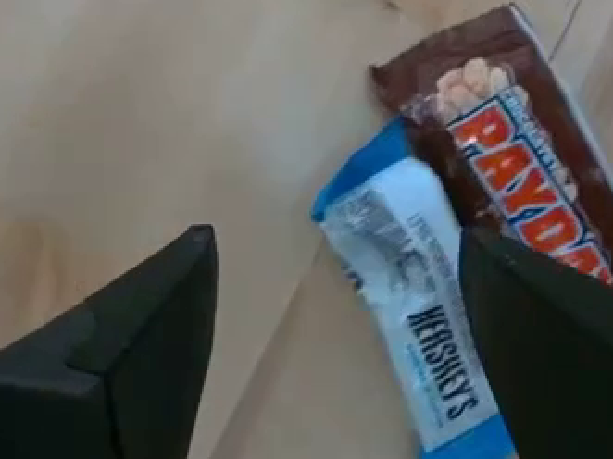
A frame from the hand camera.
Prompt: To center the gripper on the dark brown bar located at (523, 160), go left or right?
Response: Right

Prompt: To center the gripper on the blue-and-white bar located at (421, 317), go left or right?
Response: Right

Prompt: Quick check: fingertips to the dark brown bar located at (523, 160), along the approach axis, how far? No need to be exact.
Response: 3 centimetres

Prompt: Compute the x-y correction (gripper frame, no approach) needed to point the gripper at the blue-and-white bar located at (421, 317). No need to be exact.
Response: Right: 2 centimetres and down: 3 centimetres

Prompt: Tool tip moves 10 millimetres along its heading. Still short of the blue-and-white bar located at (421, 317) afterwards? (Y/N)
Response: Y

